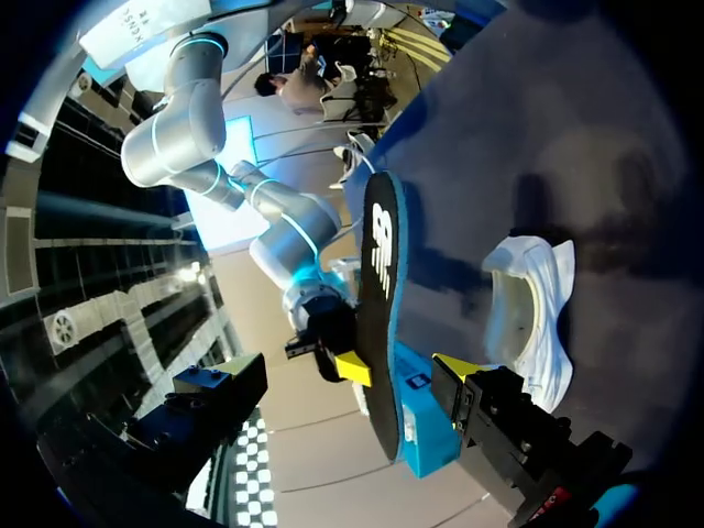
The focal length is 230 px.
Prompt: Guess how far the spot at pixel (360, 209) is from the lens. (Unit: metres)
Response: I'd estimate 0.886 metres.

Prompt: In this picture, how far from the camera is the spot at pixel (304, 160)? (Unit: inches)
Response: The spot at pixel (304, 160) sits about 78.8 inches away.

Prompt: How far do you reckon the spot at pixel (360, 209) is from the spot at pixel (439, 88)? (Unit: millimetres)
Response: I get 606 millimetres.

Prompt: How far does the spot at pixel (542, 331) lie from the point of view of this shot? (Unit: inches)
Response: Somewhere near 6.6 inches.

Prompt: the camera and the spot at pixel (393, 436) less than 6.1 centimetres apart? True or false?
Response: false

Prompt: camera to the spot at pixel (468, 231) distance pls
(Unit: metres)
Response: The camera is 0.366 metres from the spot at pixel (468, 231).

